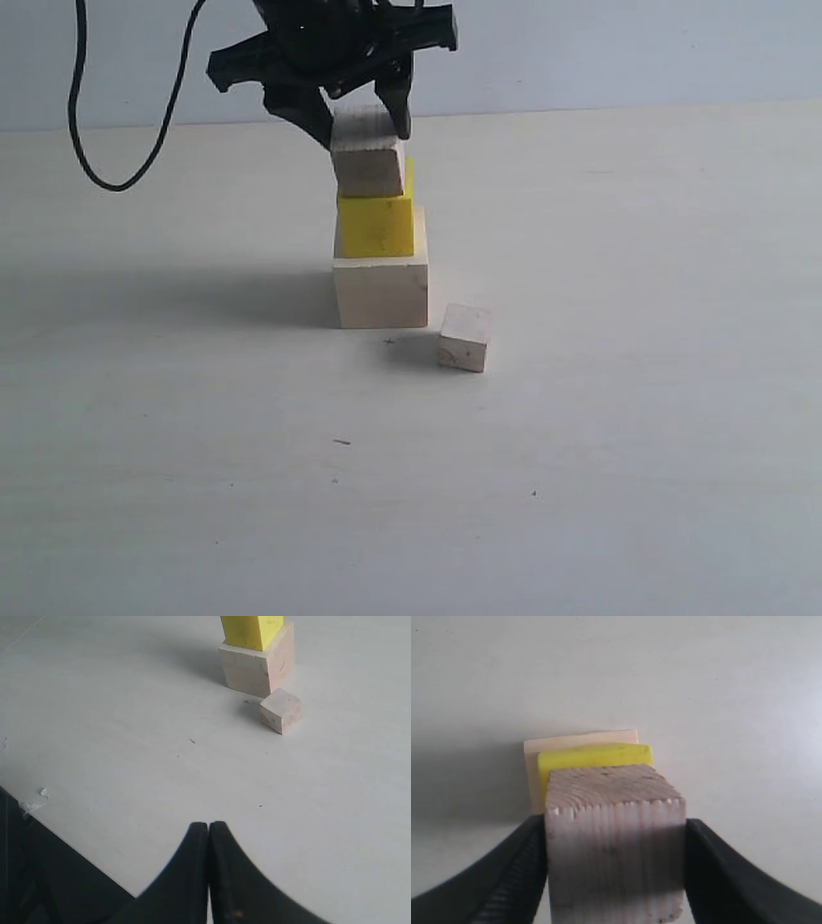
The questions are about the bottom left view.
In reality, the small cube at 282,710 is 0.054 m wide.
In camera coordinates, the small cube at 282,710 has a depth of 0.418 m.
